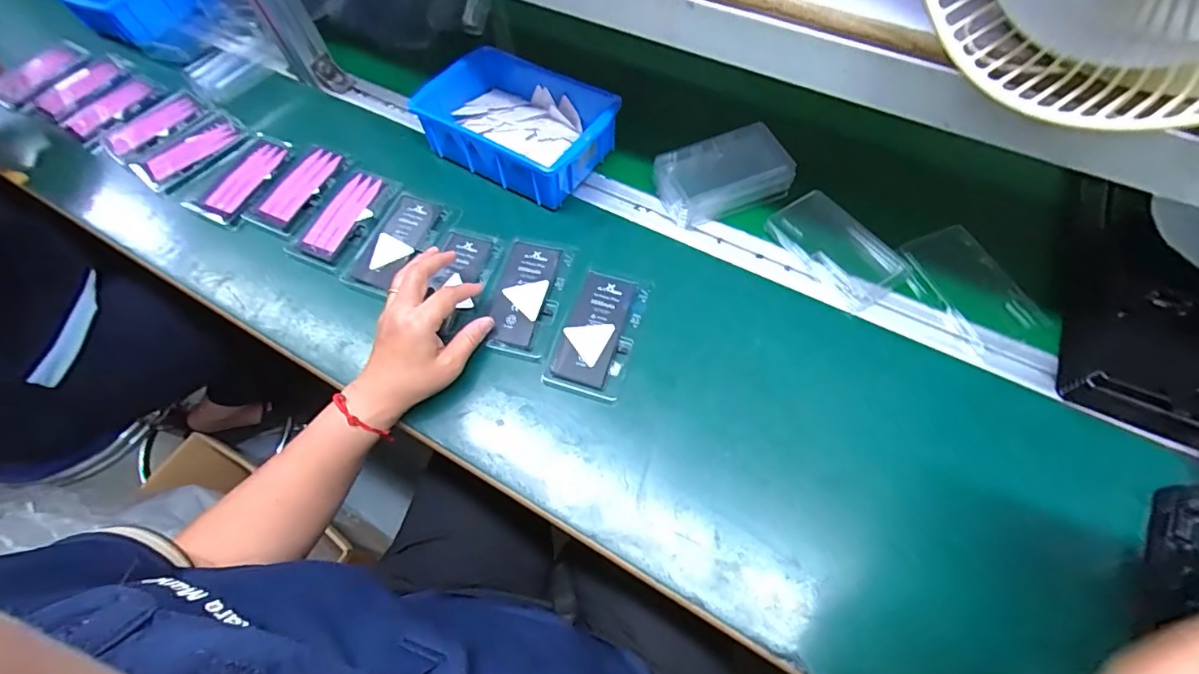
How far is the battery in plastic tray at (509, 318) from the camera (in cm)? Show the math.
Endpoints: (540, 244), (509, 351)
Real size ≈ 11.0 cm
Size in pixels = √((540 - 509)² + (351 - 244)²) = 111 px
Focal length ≈ 510 px
Depth = focal length · real size / size in pixels = 510 · 11.0 / 111 = 50.5 cm
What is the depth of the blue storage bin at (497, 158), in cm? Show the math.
Endpoints: (429, 80), (600, 163)
Real size ≈ 21.3 cm
Size in pixels = √((600 - 429)² + (163 - 80)²) = 190 px
Depth = focal length · real size / size in pixels = 510 · 21.3 / 190 = 57.2 cm
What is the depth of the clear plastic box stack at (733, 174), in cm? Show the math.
Endpoints: (658, 196), (789, 154)
Real size ≈ 14.5 cm
Size in pixels = √((789 - 658)² + (196 - 154)²) = 138 px
Depth = focal length · real size / size in pixels = 510 · 14.5 / 138 = 53.6 cm
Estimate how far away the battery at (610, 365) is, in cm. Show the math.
Endpoints: (616, 277), (577, 392)
Real size ≈ 11.5 cm
Size in pixels = √((616 - 577)² + (392 - 277)²) = 121 px
Depth = focal length · real size / size in pixels = 510 · 11.5 / 121 = 48.5 cm
